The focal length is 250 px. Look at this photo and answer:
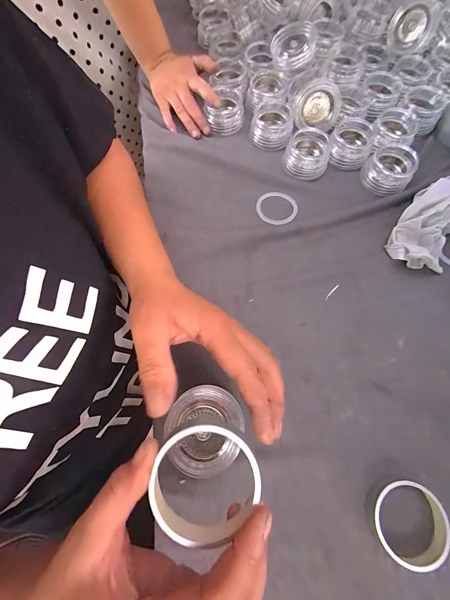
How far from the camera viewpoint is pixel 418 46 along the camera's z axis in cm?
36.0

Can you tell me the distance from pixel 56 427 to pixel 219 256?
9.41 inches

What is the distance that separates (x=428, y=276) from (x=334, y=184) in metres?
0.171

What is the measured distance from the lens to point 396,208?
333mm

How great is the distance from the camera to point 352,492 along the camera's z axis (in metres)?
0.248

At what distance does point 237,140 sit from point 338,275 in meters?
0.262

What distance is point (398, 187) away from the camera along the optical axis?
0.334 m

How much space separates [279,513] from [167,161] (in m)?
0.461

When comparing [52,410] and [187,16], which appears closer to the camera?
[52,410]

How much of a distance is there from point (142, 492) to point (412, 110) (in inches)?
20.47

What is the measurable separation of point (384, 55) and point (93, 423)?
64.7 cm

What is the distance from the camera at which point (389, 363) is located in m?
0.282

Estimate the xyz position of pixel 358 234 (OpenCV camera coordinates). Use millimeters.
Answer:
(175, -86, 332)

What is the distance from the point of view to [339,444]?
0.262 meters

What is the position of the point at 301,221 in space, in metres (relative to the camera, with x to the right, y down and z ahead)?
(0.101, -0.105, 0.336)

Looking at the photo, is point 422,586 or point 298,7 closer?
point 422,586

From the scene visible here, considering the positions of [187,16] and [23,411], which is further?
[187,16]

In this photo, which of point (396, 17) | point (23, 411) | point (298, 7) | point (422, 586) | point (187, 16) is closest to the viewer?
point (23, 411)

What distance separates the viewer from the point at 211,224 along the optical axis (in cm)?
34.7

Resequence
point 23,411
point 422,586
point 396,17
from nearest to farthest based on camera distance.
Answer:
point 23,411
point 422,586
point 396,17

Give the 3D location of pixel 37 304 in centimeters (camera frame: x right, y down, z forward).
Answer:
(-12.8, 0.3, 17.4)

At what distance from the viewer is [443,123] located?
1.167 feet

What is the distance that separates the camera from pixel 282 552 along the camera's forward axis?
23.3cm
